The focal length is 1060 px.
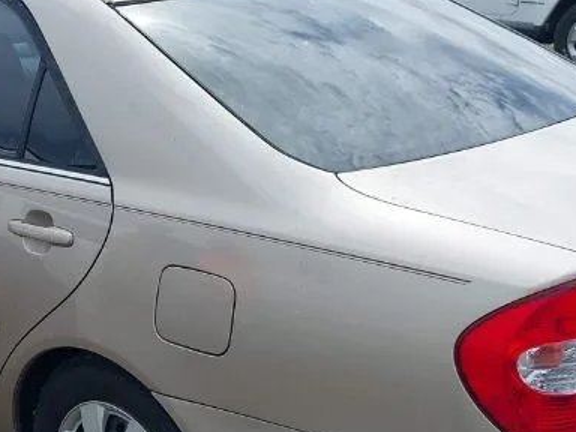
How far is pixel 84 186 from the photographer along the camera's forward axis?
2.46 meters

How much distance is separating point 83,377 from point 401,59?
1.15 metres

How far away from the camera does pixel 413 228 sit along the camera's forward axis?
2000 millimetres

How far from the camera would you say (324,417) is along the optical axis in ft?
6.66

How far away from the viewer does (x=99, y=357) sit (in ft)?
8.09

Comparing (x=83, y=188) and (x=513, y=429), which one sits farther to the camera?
(x=83, y=188)

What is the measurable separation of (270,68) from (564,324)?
40.1 inches

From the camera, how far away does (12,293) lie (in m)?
2.59

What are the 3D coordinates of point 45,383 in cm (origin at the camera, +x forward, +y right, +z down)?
(268, -62, 43)

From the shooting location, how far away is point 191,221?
2.22 metres

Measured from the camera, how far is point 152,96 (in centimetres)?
241

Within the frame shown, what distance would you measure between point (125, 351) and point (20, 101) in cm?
80

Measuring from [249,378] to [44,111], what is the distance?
3.15ft

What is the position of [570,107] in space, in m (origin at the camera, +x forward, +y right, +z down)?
(2.82, 0.73, -0.28)

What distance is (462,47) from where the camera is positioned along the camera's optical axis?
301 centimetres

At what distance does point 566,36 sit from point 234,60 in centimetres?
902

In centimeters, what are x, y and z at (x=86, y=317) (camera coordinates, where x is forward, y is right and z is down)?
(240, -46, 23)

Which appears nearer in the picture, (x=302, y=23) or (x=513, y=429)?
(x=513, y=429)

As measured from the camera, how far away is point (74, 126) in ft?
8.37

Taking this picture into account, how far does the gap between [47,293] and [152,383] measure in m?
0.40
